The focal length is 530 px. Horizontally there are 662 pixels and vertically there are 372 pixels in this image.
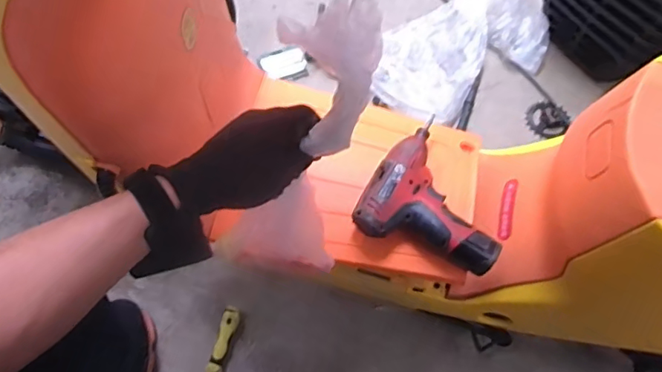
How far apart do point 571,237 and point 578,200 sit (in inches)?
1.62

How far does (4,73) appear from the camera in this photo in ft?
1.220

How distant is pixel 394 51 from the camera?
1.112 m

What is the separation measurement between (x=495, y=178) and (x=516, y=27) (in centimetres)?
49.6

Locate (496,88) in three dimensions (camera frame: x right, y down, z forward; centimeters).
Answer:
(33.0, -19.6, 111.4)

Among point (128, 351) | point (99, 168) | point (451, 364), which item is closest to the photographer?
point (99, 168)

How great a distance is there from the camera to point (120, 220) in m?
0.356

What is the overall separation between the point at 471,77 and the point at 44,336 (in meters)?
0.944

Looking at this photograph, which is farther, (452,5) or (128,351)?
(452,5)

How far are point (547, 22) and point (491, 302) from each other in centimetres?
68.2

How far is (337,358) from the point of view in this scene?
0.858 metres

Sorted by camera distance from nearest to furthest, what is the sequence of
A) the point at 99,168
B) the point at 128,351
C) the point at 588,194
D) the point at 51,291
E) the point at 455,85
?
the point at 51,291, the point at 99,168, the point at 588,194, the point at 128,351, the point at 455,85

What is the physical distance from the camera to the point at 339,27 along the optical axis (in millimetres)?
354

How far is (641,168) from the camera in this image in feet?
1.694

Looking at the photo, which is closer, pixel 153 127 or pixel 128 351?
pixel 153 127

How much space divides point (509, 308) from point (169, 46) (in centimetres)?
54.1

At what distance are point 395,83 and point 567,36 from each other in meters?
0.343

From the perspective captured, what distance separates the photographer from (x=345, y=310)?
888 mm

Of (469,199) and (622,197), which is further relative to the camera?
(469,199)

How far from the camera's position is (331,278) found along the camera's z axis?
0.724 metres

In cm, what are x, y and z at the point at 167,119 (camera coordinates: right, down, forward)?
(-17.0, -6.9, 53.5)

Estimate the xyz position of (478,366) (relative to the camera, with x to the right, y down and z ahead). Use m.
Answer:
(0.236, 0.293, 0.882)

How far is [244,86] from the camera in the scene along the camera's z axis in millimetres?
730
